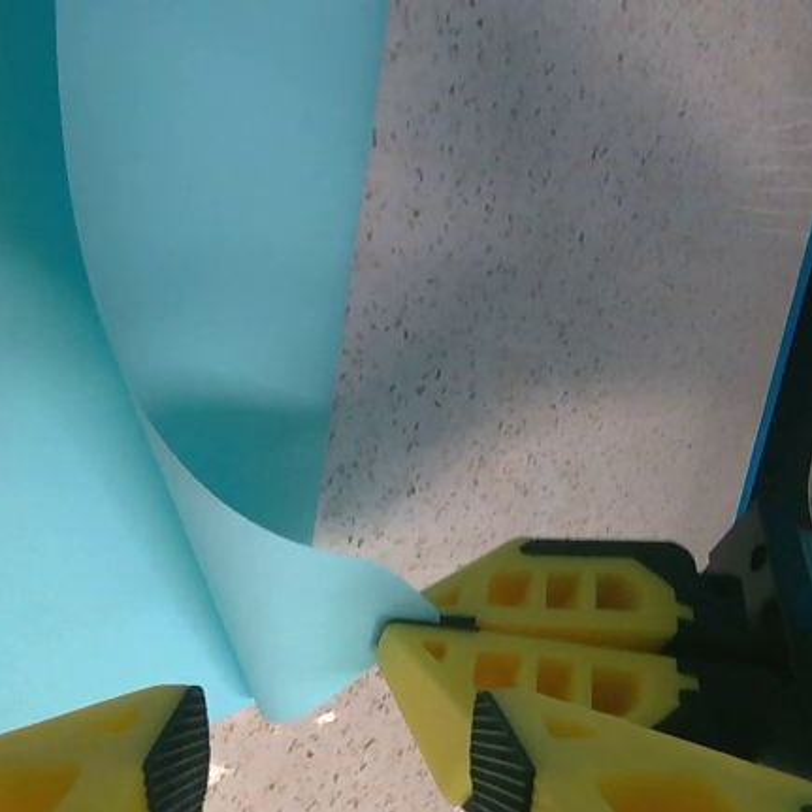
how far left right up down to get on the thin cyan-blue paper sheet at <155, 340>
4.1 cm to the left, 2.2 cm up
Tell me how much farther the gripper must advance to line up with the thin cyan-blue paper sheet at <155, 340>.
8.4 cm
